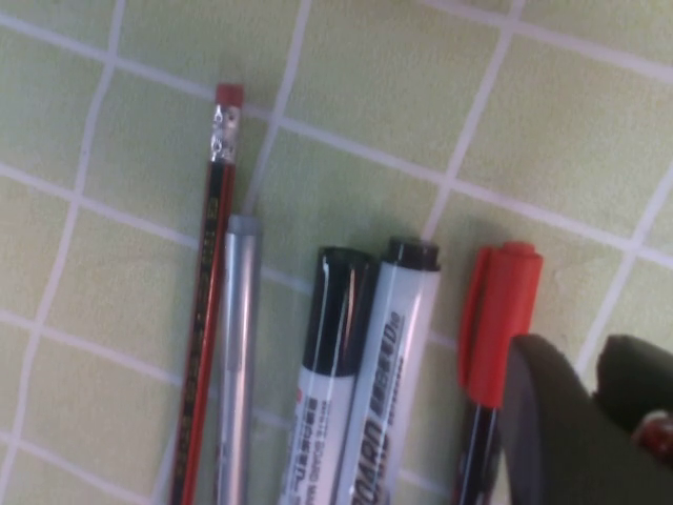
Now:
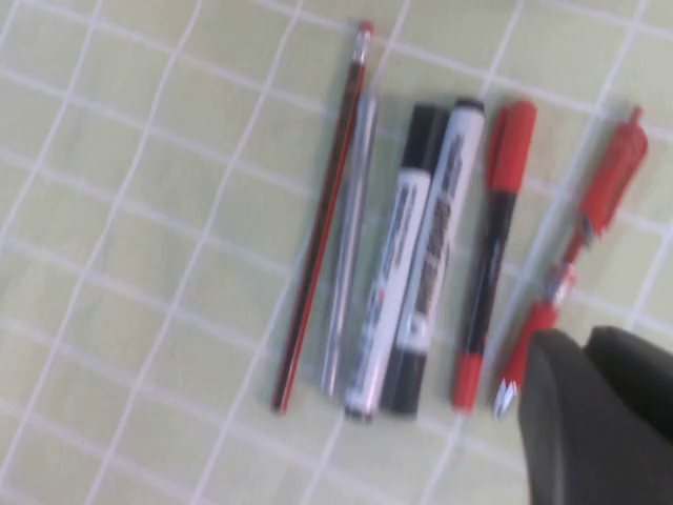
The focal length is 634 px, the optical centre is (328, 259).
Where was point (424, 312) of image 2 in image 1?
out of view
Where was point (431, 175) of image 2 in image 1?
[353, 379]
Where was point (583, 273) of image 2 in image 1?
out of view
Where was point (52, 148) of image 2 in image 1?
out of view
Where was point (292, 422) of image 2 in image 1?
out of view
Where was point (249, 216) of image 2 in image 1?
[78, 407]
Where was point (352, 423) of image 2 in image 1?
out of view
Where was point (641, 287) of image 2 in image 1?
out of view
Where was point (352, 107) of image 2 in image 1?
[216, 245]
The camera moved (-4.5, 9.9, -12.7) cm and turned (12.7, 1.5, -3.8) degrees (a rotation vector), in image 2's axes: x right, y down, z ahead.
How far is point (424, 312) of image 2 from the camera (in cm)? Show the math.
Match in image 1: out of view, so can't triangulate
Estimated depth ≈ 27.1 cm
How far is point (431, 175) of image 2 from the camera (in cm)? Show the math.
Match in image 1: (353, 379)
Lens distortion: small
Without the rotation = (353, 379) rotated by (-12.7, -1.5, 3.8) degrees = (324, 534)
Disparity in y = 534 - 175 = 359 px
Pixels from centre = 534 - 259 = 275 px
Depth = (focal length * move down - pixels from centre * move ahead) / disparity = (634 * 9.9 - 275 * (-12.7)) / 359 = (6276.6 - (-3492.5)) / 359 = 9769.1 / 359 = 27.2 cm
